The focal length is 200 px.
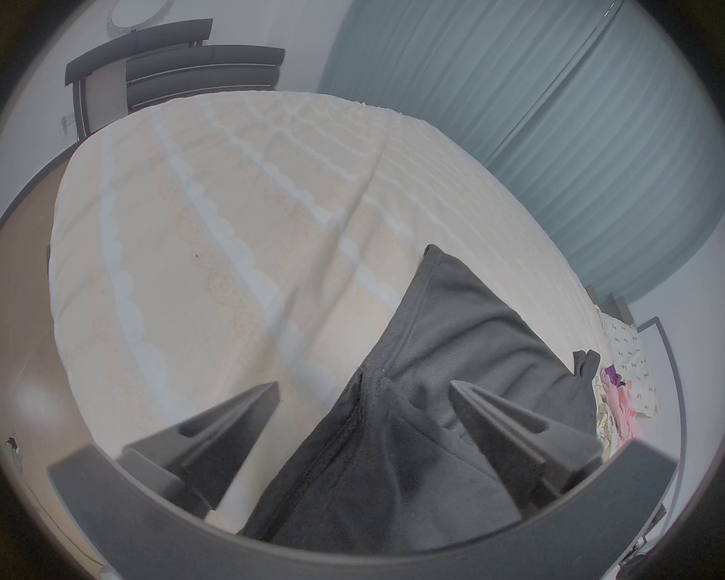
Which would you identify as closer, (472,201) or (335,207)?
(335,207)

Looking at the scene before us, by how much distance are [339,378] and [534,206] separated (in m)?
1.636

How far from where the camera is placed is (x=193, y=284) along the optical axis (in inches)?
3.73

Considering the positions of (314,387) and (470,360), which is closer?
(314,387)

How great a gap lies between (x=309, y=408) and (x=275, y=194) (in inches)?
6.58

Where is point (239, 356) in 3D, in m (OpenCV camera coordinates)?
(-0.064, 0.035, 0.090)

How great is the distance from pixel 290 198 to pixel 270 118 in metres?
0.224

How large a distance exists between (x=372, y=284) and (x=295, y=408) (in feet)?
0.322

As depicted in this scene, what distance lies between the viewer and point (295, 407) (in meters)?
0.089

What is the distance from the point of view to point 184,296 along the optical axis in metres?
0.090

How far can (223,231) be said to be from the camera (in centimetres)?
11.8

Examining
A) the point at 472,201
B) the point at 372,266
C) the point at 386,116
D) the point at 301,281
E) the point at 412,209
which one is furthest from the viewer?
the point at 386,116

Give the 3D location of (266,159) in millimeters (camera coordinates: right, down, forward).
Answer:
(-104, -142, 176)

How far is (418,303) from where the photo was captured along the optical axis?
0.149m

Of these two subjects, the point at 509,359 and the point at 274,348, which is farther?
the point at 509,359

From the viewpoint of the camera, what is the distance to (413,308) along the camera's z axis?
0.145 metres

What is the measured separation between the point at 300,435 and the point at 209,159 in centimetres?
24.8

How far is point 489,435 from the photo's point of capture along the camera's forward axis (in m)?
0.054

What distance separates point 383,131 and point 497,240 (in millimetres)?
354

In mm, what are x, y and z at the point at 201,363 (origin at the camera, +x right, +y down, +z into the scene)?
(-82, 37, 80)

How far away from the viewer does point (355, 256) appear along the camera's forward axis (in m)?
0.154

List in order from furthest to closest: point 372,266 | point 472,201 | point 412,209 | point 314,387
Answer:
point 472,201 → point 412,209 → point 372,266 → point 314,387

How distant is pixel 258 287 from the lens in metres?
0.111
